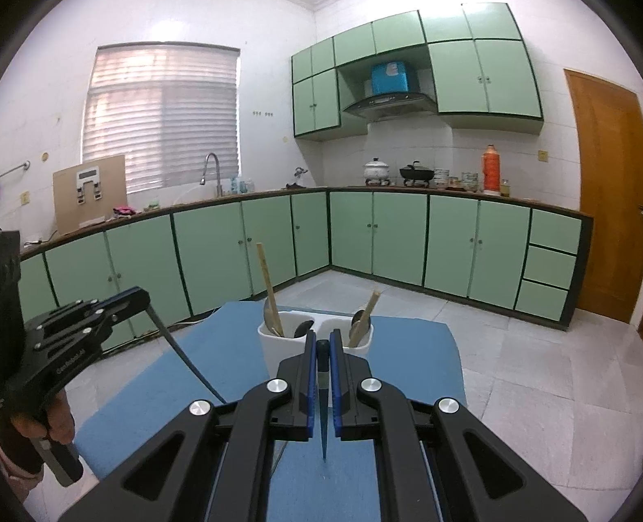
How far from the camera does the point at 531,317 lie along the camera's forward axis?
48.29 inches

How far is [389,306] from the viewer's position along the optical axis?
168.5cm

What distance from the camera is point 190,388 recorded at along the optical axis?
0.354 meters

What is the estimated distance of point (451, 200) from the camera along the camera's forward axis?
4.917 feet

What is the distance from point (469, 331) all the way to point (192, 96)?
108.36 inches

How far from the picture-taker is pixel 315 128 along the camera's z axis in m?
2.272

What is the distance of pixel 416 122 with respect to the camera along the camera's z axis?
78.11 inches

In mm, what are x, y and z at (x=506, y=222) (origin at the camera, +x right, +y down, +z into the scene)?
(1162, -259, 1260)

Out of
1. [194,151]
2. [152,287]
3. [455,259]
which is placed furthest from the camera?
[194,151]

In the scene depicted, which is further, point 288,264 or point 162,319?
point 288,264

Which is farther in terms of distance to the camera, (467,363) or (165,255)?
(165,255)

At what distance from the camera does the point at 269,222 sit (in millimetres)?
1831

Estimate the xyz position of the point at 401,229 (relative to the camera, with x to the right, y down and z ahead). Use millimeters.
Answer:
(610, -241, 1835)

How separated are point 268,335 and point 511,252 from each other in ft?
5.287

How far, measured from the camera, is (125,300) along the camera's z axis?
148 mm

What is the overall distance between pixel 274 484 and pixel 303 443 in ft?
0.245

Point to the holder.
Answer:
[277,356]

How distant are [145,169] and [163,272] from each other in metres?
0.898
